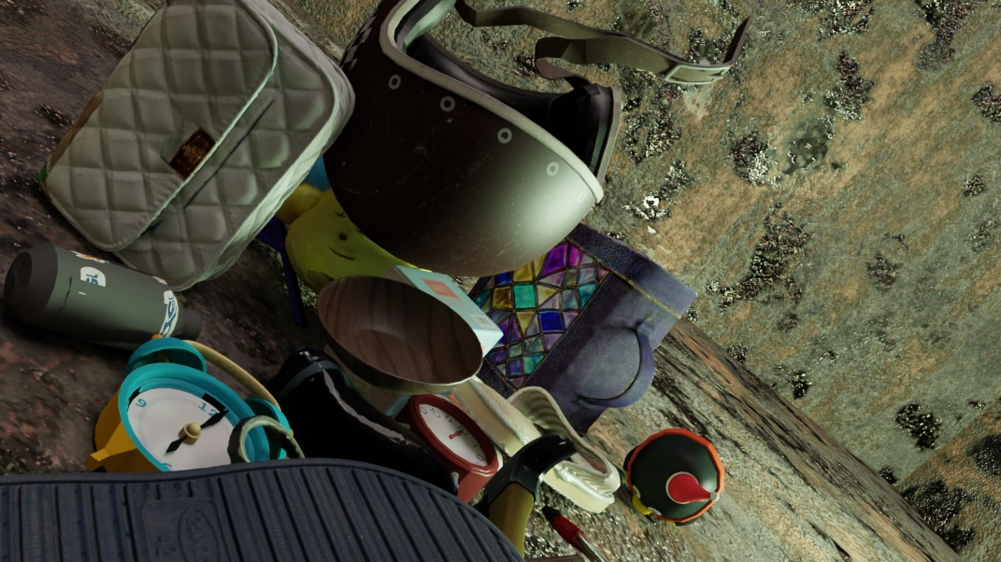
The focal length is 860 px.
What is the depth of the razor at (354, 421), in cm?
55.5
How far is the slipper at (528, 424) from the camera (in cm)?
72.5
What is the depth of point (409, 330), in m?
0.570
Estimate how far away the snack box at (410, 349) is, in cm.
69.0
